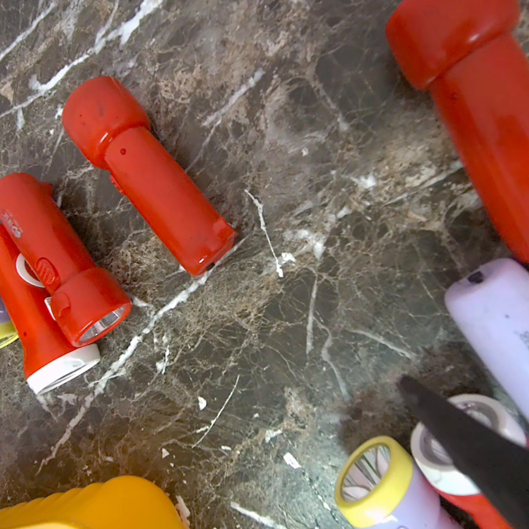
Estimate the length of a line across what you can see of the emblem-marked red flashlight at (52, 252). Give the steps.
Physical size ≈ 12.6 cm
Edges: (1, 179), (108, 332)
Size in pixels = √((108 - 1)² + (332 - 179)²) = 187 px
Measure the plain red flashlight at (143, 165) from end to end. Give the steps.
Physical size ≈ 13.1 cm
Edges: (76, 89), (223, 256)
Size in pixels = √((223 - 76)² + (256 - 89)²) = 222 px
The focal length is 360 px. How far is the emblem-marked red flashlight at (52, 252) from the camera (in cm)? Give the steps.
Depth = focal length × physical size / size in pixels = 360 × 12.6 / 187 = 24.3 cm
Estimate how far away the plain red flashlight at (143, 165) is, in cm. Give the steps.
Depth = focal length × physical size / size in pixels = 360 × 13.1 / 222 = 21.2 cm
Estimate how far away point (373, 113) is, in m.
0.204
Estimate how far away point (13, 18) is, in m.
0.269
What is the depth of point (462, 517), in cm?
17.9
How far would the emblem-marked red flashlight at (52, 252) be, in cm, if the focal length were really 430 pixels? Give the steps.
Depth = focal length × physical size / size in pixels = 430 × 12.6 / 187 = 29.0 cm
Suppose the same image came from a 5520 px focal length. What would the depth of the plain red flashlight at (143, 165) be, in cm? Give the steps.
Depth = focal length × physical size / size in pixels = 5520 × 13.1 / 222 = 325.7 cm
